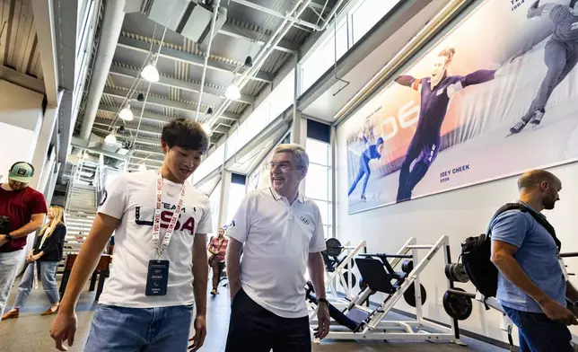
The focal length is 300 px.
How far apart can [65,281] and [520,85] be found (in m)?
6.70

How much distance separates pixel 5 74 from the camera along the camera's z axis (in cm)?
437

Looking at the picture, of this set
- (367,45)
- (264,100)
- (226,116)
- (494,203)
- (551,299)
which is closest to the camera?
(551,299)

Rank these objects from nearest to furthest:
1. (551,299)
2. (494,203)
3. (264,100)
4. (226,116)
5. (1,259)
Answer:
(551,299) < (1,259) < (494,203) < (264,100) < (226,116)

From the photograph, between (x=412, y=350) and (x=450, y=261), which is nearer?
(x=412, y=350)

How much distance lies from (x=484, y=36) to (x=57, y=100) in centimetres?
626

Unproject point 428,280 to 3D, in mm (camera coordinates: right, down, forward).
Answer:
(2060, 1543, 4371)

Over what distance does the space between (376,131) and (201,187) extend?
10996 mm

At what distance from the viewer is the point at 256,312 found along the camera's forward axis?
1.23 meters

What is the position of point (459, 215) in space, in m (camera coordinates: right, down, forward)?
(2.30, 0.53, 4.00)

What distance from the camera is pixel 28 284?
354 cm

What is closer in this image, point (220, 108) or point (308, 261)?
point (308, 261)

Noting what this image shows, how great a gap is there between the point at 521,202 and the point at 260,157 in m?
9.56

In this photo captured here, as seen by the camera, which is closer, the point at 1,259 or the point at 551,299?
the point at 551,299

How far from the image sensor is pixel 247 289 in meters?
1.30

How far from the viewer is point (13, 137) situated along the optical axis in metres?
4.25

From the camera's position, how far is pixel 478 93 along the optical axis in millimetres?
3867

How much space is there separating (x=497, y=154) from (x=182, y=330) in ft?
12.8

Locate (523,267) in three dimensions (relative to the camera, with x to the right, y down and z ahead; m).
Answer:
(1.16, 0.45, 1.46)

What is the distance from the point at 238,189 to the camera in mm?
12453

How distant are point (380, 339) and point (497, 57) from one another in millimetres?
3681

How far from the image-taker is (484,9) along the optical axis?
392 cm

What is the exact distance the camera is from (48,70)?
3.78 m
